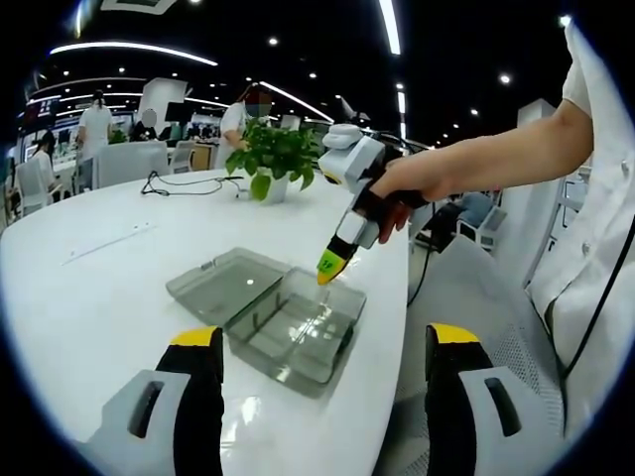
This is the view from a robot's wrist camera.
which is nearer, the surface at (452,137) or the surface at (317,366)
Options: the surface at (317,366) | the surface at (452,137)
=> the surface at (317,366)
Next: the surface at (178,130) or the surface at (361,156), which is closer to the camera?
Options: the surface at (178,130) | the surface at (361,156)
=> the surface at (361,156)
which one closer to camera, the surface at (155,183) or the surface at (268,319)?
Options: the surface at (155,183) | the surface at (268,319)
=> the surface at (268,319)
